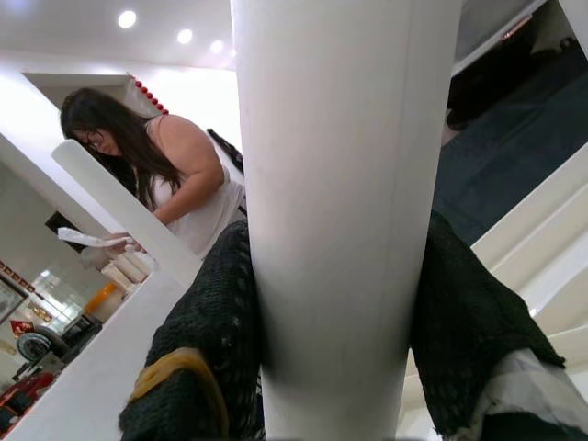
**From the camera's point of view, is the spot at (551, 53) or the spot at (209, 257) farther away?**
the spot at (551, 53)

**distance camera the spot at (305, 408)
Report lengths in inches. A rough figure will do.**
3 in

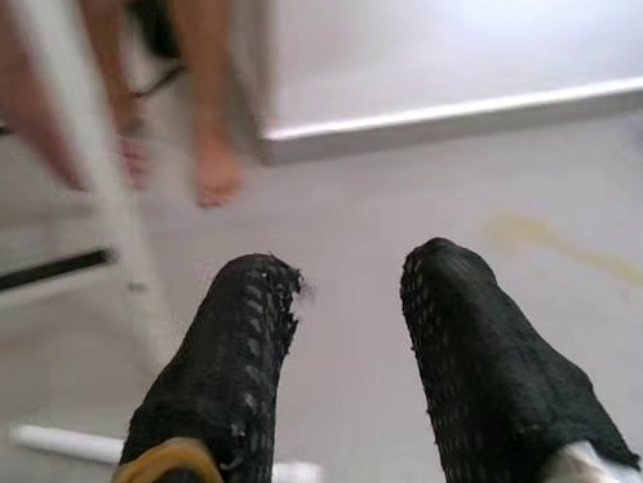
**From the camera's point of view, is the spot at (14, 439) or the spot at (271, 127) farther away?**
the spot at (271, 127)

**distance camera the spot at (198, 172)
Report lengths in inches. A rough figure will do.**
42 in

